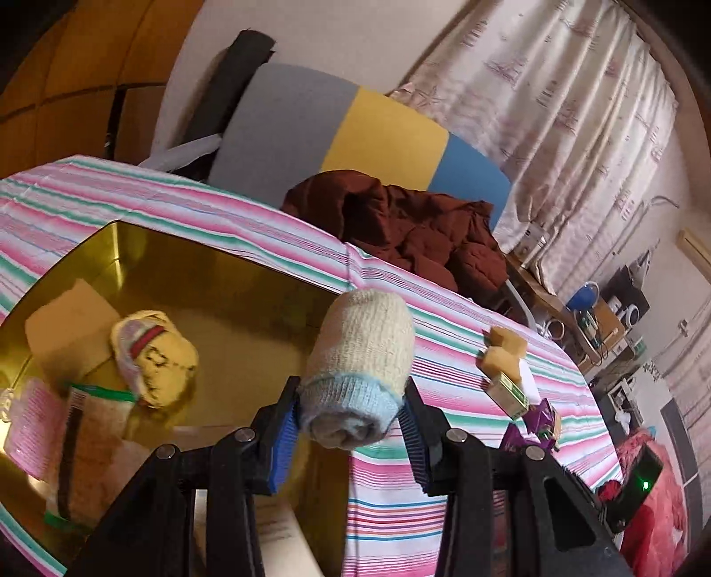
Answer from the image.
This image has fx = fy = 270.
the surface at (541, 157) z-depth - 0.88 meters
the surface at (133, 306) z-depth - 0.20 meters
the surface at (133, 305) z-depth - 0.20 meters
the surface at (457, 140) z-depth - 0.84 meters
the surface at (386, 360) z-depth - 0.10 meters
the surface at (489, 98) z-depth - 0.80 meters
